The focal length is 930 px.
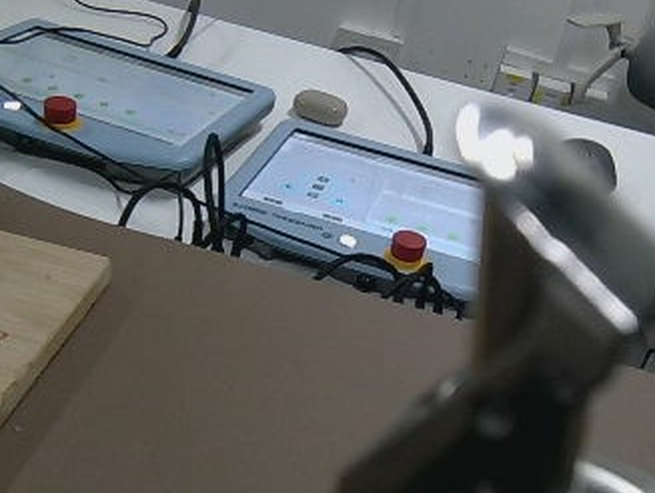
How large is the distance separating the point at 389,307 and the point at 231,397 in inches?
5.22

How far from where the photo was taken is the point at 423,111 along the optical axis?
105.8 centimetres

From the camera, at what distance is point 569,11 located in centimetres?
235.0

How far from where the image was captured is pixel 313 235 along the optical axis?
30.13 inches

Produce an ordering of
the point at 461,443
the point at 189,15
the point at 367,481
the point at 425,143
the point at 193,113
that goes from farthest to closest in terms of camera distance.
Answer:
the point at 189,15 → the point at 425,143 → the point at 193,113 → the point at 367,481 → the point at 461,443

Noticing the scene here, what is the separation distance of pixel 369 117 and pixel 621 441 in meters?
0.642

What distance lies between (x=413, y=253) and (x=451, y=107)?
447 mm

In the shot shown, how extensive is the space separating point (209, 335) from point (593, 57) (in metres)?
2.055

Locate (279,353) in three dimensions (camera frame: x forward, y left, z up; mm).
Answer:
(510, 26, -59)

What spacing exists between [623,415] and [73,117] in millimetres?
555

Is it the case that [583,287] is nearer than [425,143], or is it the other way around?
[583,287]

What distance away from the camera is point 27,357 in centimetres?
45.0

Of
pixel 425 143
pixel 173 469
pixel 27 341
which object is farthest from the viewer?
pixel 425 143

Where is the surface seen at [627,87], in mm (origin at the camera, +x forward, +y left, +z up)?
(2158, -703, 372)

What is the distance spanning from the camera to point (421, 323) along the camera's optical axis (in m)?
0.557

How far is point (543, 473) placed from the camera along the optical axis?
0.167 metres

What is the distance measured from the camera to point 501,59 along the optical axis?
8.036 ft

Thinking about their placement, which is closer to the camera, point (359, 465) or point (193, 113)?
point (359, 465)

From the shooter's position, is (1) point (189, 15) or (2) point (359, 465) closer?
(2) point (359, 465)

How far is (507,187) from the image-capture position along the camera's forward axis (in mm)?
159

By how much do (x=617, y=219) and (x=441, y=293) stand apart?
0.509m

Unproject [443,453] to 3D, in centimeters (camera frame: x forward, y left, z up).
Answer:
(17.8, -2.3, -4.1)

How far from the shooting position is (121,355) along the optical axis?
488mm
